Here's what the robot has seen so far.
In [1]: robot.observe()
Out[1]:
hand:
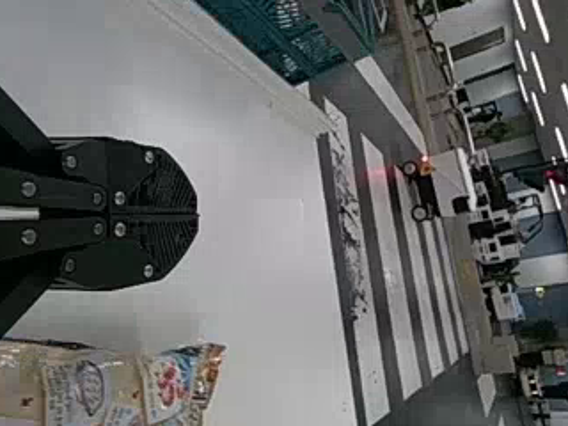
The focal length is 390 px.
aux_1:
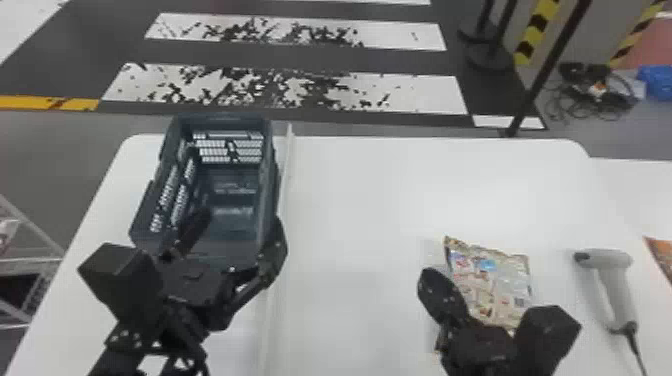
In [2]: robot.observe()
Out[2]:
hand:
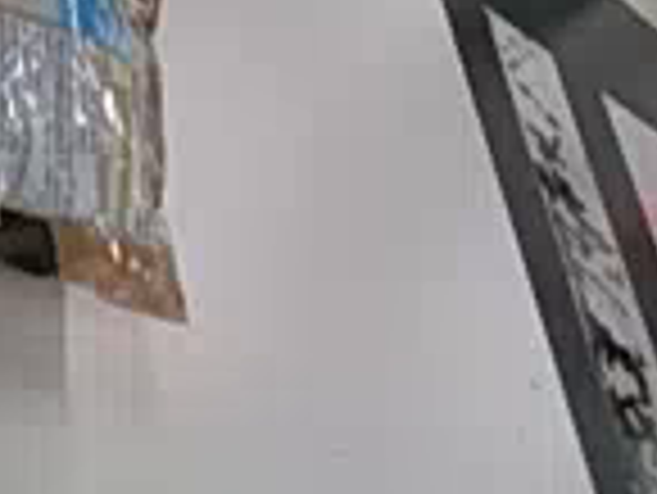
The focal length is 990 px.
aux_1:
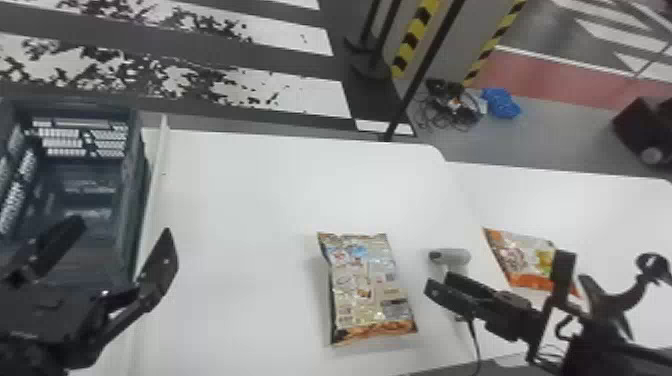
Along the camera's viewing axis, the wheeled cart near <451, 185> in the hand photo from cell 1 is 4.2 m out.
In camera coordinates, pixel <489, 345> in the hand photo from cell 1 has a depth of 6.0 m.
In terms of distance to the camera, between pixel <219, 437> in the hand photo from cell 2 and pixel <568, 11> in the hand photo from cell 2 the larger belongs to pixel <568, 11> in the hand photo from cell 2.
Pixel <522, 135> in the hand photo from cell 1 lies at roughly 13.4 m from the camera.
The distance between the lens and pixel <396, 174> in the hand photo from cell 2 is 0.6 m.
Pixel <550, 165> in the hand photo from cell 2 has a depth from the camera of 2.9 m.
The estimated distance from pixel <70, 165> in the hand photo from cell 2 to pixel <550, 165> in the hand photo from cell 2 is 2.7 m.
